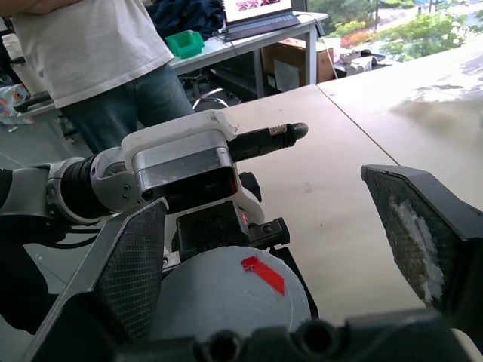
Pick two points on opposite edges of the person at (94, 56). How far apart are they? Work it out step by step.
True size ≈ 39.4 cm
Edges: (47, 84), (153, 23)
Size in the image = √((153 − 47)² + (84 − 23)²) = 122 px
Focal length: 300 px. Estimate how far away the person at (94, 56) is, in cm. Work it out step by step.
Distance from the camera = focal length × true size ÷ size in the image = 300 × 39.4 ÷ 122 = 96.9 cm
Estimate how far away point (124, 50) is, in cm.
91.8
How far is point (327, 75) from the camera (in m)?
1.396
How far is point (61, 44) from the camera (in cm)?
87.8
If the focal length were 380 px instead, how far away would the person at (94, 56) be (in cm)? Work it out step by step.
Distance from the camera = focal length × true size ÷ size in the image = 380 × 39.4 ÷ 122 = 122.7 cm
